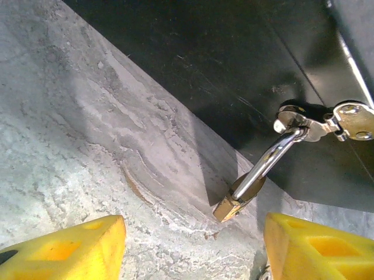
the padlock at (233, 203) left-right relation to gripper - Right.
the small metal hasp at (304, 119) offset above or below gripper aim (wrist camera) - 4.1 centimeters up.
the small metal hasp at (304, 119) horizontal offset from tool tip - 4.2 centimeters right.
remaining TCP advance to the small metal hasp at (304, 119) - 1.4 centimeters.
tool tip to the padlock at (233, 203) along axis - 2.7 centimeters.
